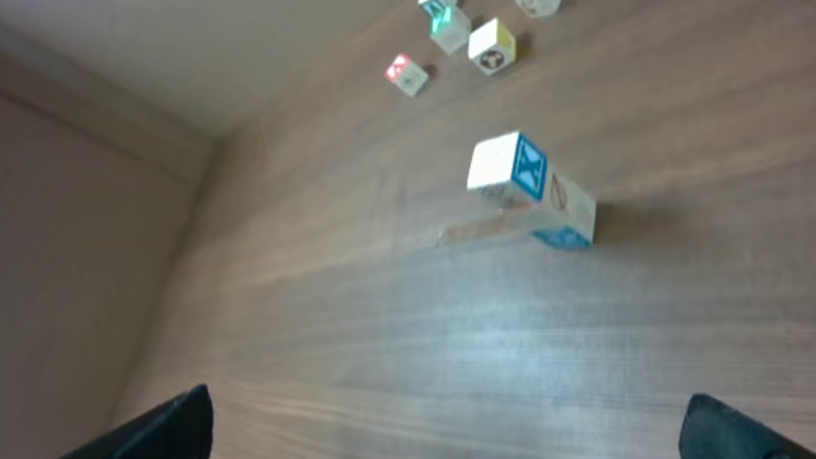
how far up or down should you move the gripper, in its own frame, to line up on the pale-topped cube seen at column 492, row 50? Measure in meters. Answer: up by 0.043 m
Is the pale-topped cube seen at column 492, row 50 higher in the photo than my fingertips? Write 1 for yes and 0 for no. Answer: 1
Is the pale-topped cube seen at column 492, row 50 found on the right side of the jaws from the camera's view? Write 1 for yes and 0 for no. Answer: 1
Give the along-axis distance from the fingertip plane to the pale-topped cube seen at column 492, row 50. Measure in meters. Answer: 0.376 m
